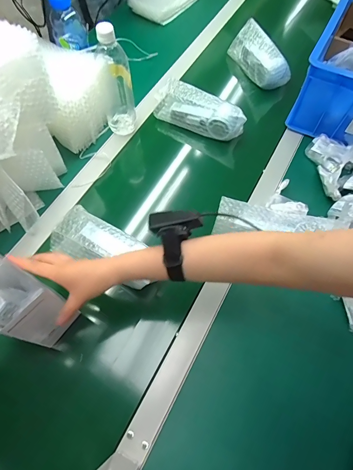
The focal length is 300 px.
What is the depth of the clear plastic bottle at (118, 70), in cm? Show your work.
Edges: (105, 21), (125, 135)
Real span ≈ 24.1 cm
Span in pixels = √((125 − 105)² + (135 − 21)²) = 116 px
Depth = focal length × real span / span in pixels = 300 × 24.1 / 116 = 62.3 cm
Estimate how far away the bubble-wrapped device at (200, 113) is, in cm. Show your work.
Edges: (156, 96), (243, 130)
Real span ≈ 21.1 cm
Span in pixels = √((243 − 156)² + (130 − 96)²) = 93 px
Depth = focal length × real span / span in pixels = 300 × 21.1 / 93 = 68.1 cm
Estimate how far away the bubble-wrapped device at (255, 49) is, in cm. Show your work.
Edges: (238, 32), (284, 85)
Real span ≈ 17.9 cm
Span in pixels = √((284 − 238)² + (85 − 32)²) = 70 px
Depth = focal length × real span / span in pixels = 300 × 17.9 / 70 = 76.7 cm
